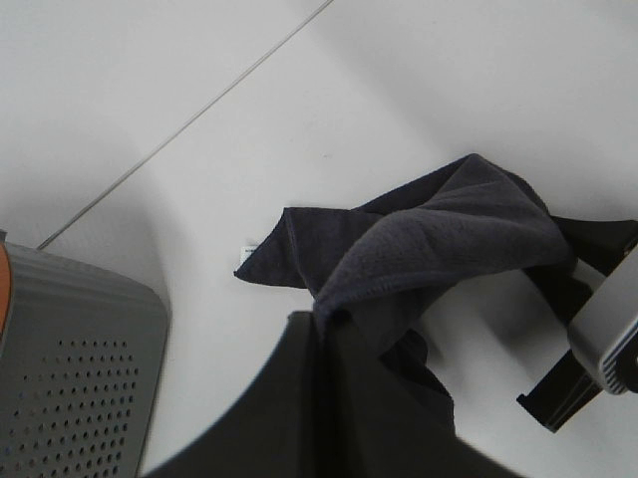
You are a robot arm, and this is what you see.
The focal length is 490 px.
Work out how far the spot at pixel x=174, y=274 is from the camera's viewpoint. 44.9 cm
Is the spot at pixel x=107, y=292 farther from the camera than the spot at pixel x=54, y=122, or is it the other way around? the spot at pixel x=54, y=122
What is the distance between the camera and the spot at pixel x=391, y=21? 43.7 cm
